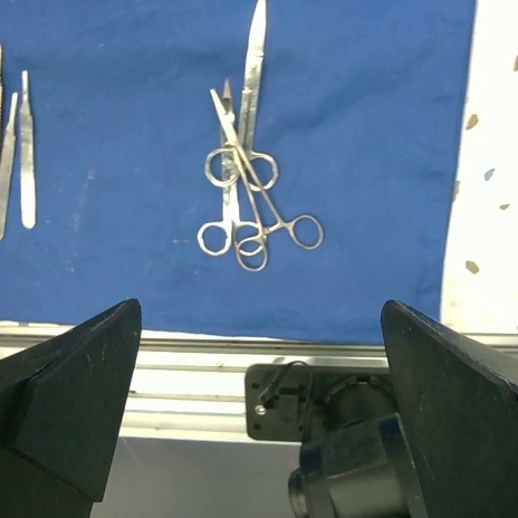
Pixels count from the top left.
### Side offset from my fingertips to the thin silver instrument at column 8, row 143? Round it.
Left 21 centimeters

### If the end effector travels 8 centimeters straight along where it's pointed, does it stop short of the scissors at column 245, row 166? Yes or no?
Yes

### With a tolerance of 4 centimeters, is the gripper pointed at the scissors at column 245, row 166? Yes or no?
No

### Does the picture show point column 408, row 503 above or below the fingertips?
Below

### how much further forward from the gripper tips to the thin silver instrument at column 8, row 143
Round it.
21 centimeters

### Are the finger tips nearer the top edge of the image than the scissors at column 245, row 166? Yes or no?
No

